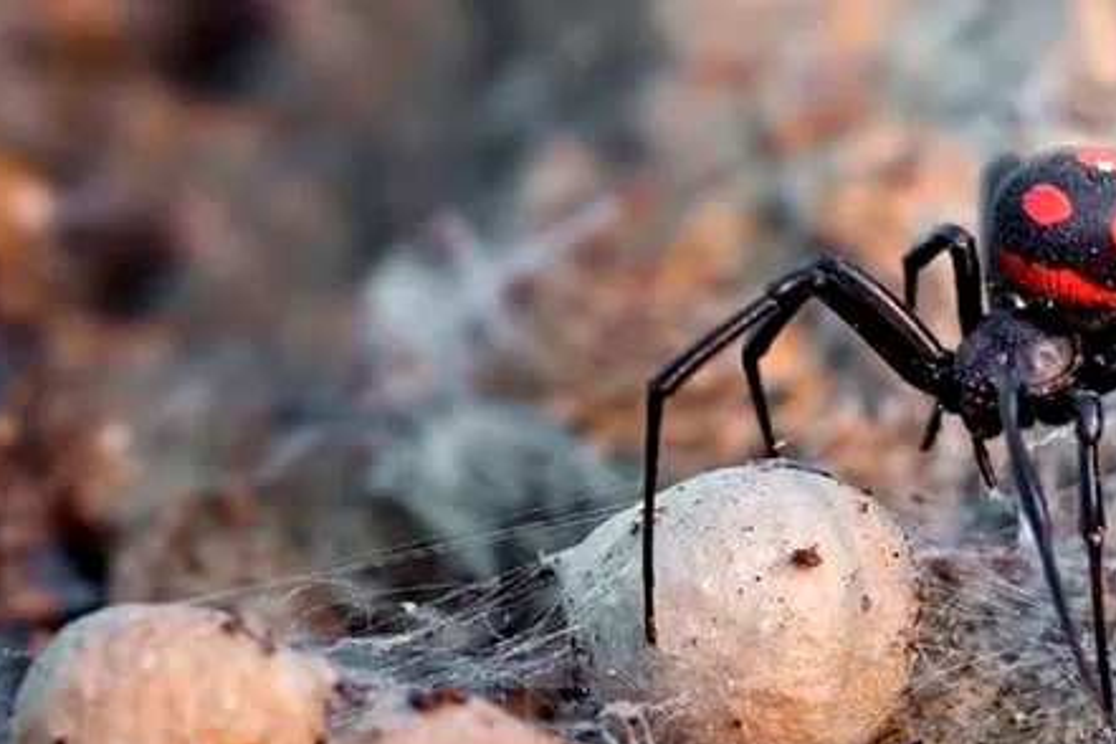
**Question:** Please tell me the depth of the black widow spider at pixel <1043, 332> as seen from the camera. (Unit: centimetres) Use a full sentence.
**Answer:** From where the picture was taken, the black widow spider at pixel <1043, 332> is about 14.5 centimetres away.

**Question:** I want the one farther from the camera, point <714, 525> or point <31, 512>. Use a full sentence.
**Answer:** Looking at point <714, 525> and point <31, 512>, the one further back is point <31, 512>.

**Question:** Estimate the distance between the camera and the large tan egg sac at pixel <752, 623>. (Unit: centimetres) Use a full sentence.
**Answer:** The camera sees the large tan egg sac at pixel <752, 623> at a depth of 12.2 centimetres.

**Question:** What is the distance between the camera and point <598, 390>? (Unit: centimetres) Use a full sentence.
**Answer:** The picture puts point <598, 390> at a depth of 19.0 centimetres.

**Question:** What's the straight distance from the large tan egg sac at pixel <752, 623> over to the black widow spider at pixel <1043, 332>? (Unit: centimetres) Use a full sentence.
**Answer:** From the large tan egg sac at pixel <752, 623> to the black widow spider at pixel <1043, 332> it is 2.9 centimetres.

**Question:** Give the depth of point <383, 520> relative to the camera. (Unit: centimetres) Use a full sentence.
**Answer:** As far as I can tell, point <383, 520> is 17.6 centimetres from the camera.

